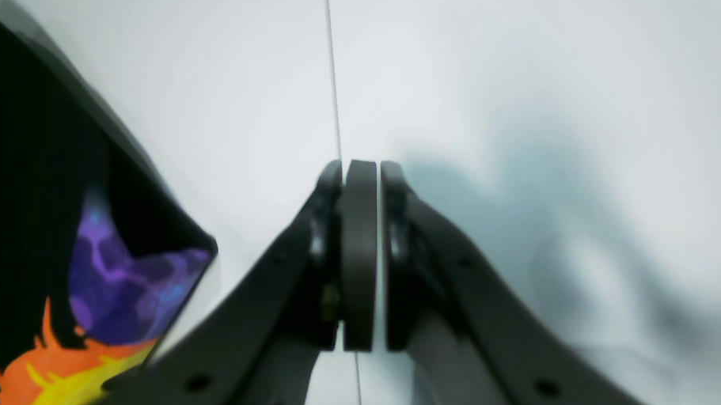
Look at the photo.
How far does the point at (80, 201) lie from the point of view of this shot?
8.9 inches.
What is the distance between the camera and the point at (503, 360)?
2.4 inches.
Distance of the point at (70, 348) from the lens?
8.8 inches.
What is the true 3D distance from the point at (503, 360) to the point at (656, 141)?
5.1 inches.
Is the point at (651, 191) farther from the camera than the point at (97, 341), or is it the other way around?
The point at (97, 341).
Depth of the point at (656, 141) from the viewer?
5.9 inches.
